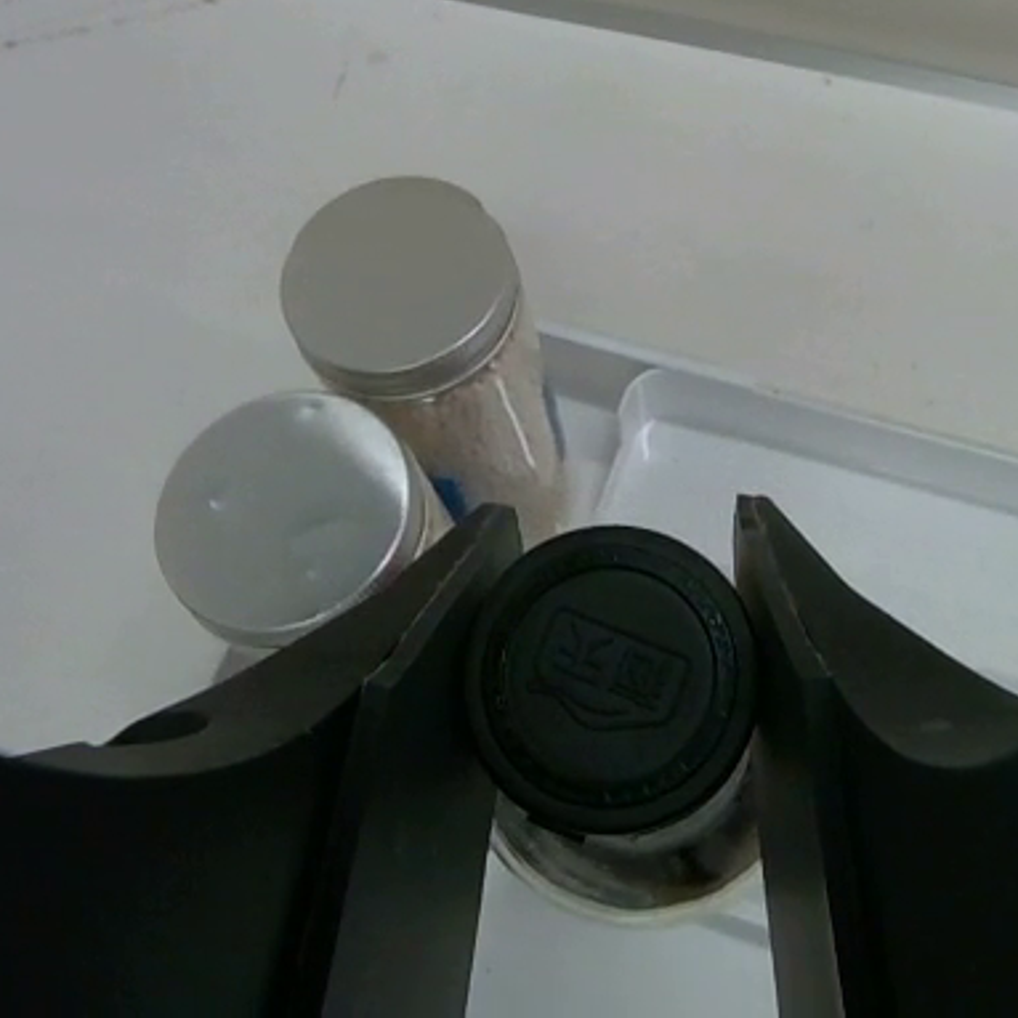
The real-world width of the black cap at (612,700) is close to 3 cm.
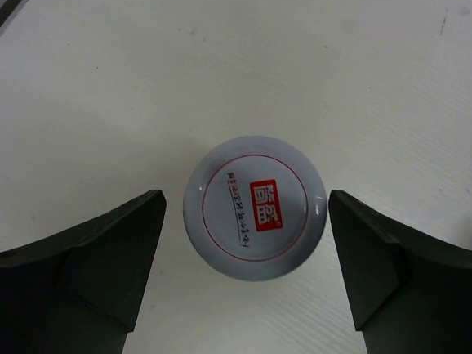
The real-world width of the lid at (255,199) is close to 6 cm.
